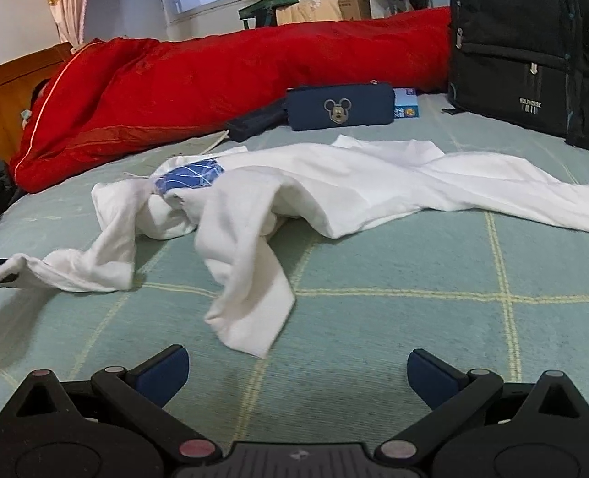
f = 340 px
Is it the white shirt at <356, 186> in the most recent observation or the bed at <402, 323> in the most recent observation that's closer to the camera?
the bed

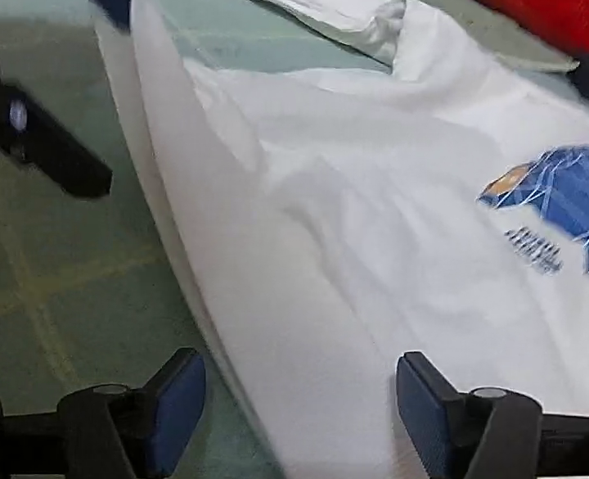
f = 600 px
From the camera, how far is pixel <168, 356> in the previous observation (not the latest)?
11.3 centimeters

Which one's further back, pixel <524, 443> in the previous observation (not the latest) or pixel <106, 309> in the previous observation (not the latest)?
pixel <106, 309> in the previous observation (not the latest)

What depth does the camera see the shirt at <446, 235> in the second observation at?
26.9 centimeters

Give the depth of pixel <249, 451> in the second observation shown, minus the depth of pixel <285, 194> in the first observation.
-6.1 centimeters

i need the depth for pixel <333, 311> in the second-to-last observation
22.9 centimeters

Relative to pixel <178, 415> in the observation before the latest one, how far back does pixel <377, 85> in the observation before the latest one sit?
37.0 centimeters

